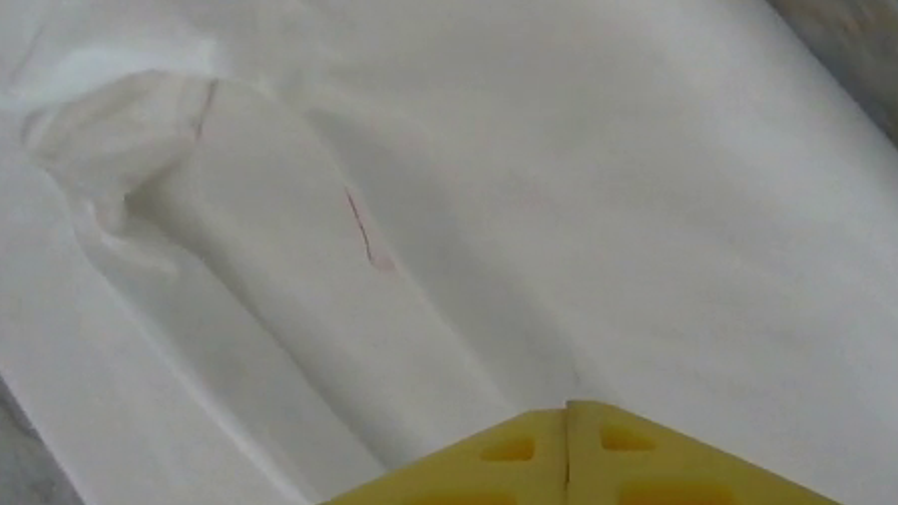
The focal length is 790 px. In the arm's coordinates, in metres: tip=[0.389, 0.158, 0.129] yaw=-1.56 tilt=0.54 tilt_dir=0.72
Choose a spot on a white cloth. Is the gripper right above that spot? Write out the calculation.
White cloth: pixel (357, 127)
Where the gripper would land: (725, 271)
Gap right in the picture ≈ -0.106 m
Gap up in the picture ≈ 0.038 m
Picture right, in the arm's axes = (cos(yaw), sin(yaw)) = (cos(-1.56), sin(-1.56)) = (0.011, -1.000)
Picture up, in the arm's axes = (-sin(yaw), cos(yaw)) = (1.000, 0.011)
Move = gap right × picture right + gap up × picture up = -0.106 × (0.011, -1.000) + 0.038 × (1.000, 0.011) = (0.037, 0.106) m
Target = tip + move = (0.389, 0.158) + (0.037, 0.106) = (0.426, 0.264) m
Length of the move = √(0.037² + 0.106²) = 0.112 m
Lined up (within 0.02 m)? 0.112 ≥ 0.02, so no
